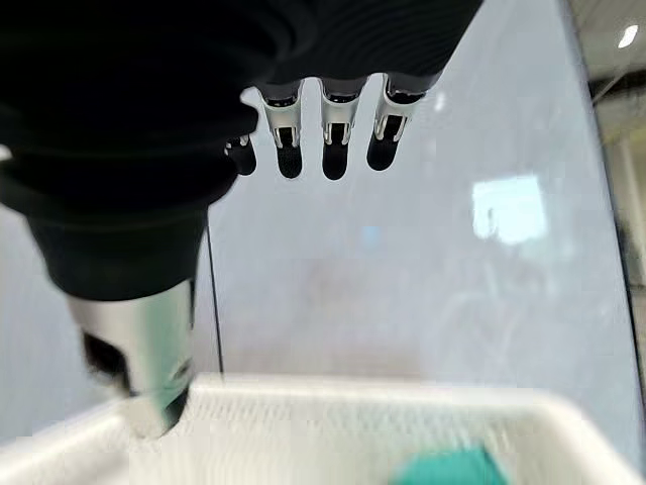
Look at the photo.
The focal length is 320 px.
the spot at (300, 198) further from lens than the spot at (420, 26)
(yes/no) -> Yes.
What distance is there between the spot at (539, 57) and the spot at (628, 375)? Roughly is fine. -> 48 centimetres.
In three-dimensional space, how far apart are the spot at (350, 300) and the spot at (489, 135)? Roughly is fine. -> 33 centimetres.
